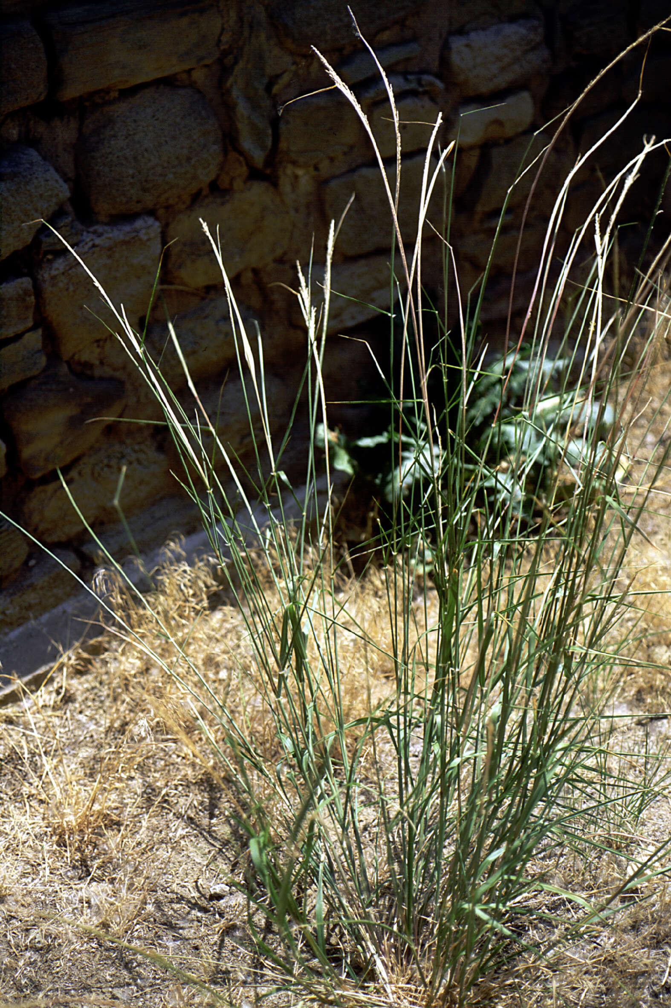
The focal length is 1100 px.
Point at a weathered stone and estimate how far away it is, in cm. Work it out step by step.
Pixel: (98, 491)
Opposite edges: (21, 523), (166, 459)
Size in the image = sqrt((166 - 21)^2 + (523 - 459)^2) = 158 px
True size ≈ 24.0 cm
Distance = focal length * true size / size in the image = 1100 * 24.0 / 158 = 167.1 cm
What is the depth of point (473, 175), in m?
1.965
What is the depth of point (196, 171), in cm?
161.7
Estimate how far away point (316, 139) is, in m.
1.729
